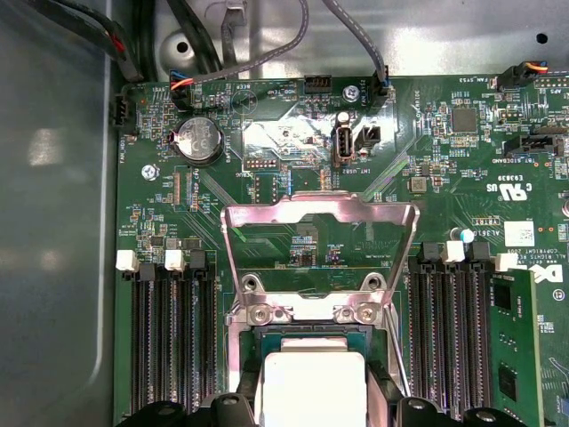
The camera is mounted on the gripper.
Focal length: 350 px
How wide does the hand have to open to take the chip seen at x=463, y=116?

around 1.1 cm

Depth estimate for the green motherboard seen at x=447, y=151, please.

around 16.2 cm

Measure how far the green motherboard seen at x=447, y=151 and the chip seen at x=463, y=116 are from each other.

around 1.8 cm

